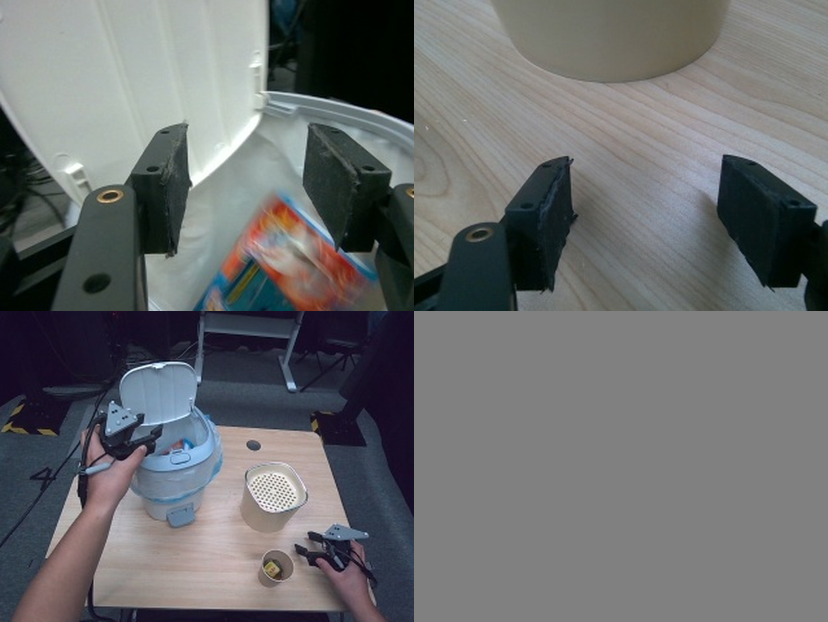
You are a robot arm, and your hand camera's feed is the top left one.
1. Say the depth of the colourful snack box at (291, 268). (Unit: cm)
17.2 cm, roughly.
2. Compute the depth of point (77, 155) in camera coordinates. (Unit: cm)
Approximately 13.1 cm.
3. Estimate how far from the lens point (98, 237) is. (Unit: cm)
Close to 6.3 cm.
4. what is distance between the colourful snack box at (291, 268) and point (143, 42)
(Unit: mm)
It's about 151 mm.
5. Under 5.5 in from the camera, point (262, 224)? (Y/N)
N.
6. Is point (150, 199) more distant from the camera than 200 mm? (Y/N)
N.
